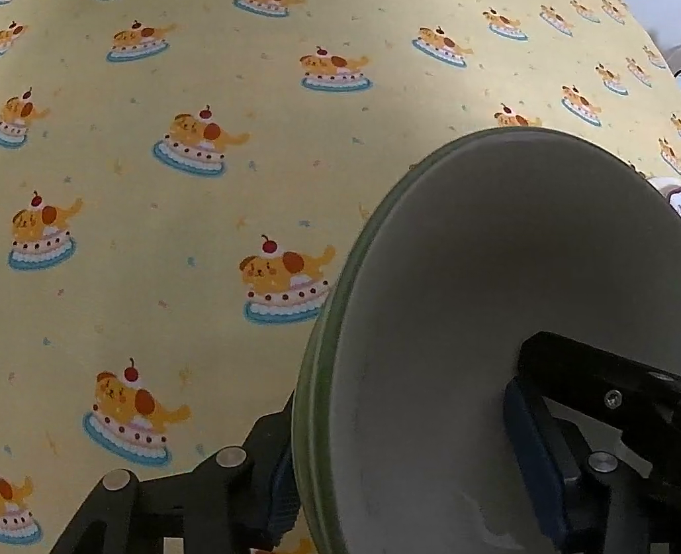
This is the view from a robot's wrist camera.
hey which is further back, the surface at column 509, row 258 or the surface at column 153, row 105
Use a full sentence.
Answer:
Between the surface at column 509, row 258 and the surface at column 153, row 105, the object deeper in the scene is the surface at column 153, row 105.
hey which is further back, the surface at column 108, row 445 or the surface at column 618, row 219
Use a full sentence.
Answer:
Between the surface at column 108, row 445 and the surface at column 618, row 219, the object deeper in the scene is the surface at column 108, row 445.
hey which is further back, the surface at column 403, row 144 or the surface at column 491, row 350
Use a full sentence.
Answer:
Between the surface at column 403, row 144 and the surface at column 491, row 350, the object deeper in the scene is the surface at column 403, row 144.
